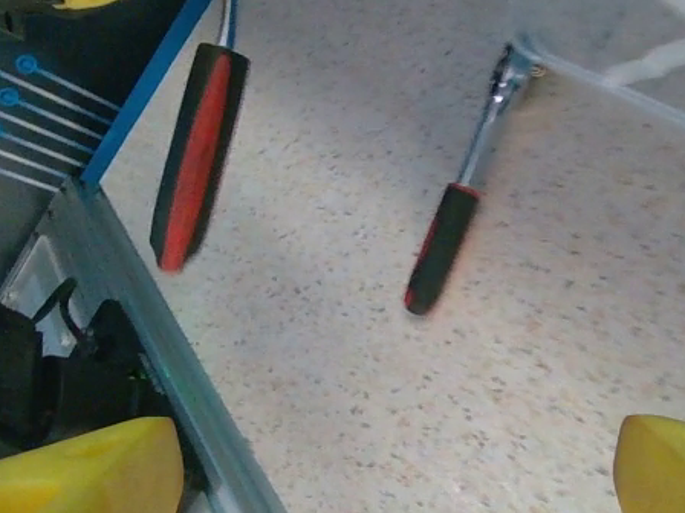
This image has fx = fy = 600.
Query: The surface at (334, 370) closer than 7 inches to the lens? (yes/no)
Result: no
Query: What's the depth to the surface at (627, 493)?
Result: approximately 3.5 inches
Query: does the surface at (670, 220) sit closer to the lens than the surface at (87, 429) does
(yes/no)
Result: yes
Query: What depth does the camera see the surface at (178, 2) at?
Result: approximately 24.5 inches
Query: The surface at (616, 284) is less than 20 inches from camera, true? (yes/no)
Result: yes
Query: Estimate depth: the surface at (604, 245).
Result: approximately 9.9 inches
